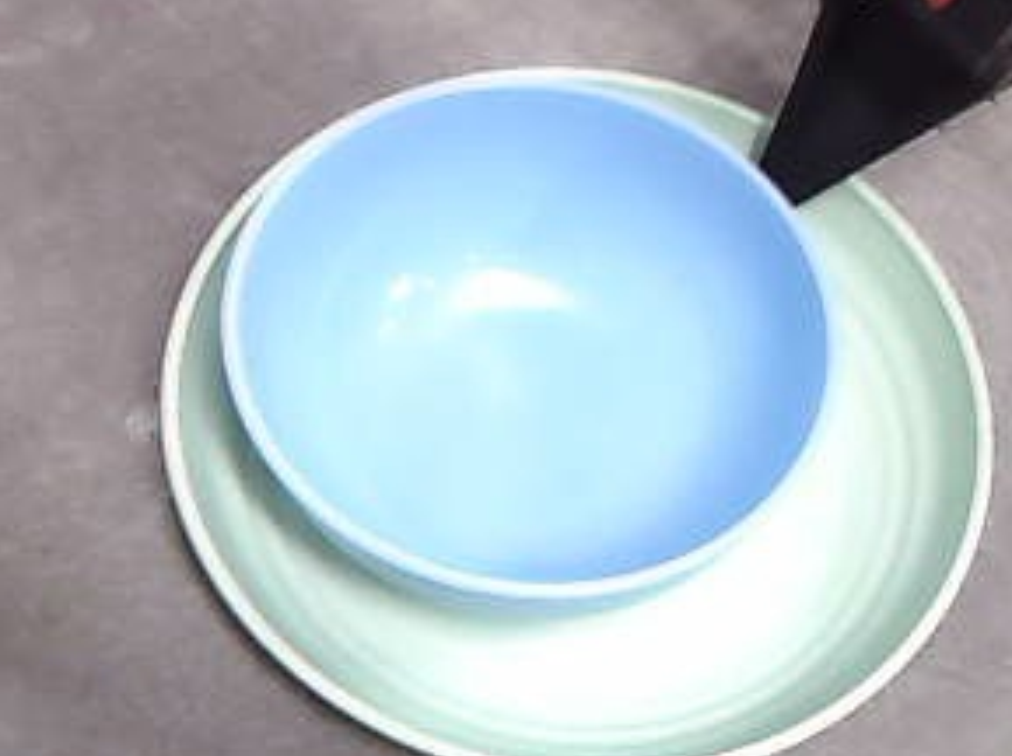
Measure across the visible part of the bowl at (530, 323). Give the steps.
True size: about 14.8 cm
Edges: (222, 341), (828, 341)
Size in the image = 828 - 222 = 606 px
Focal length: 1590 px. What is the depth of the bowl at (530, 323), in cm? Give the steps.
Depth = focal length * true size / size in the image = 1590 * 14.8 / 606 = 38.8 cm
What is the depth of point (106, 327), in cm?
42.1
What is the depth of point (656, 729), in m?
0.38
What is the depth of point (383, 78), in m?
0.48
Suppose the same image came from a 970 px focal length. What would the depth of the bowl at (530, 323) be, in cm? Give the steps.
Depth = focal length * true size / size in the image = 970 * 14.8 / 606 = 23.7 cm
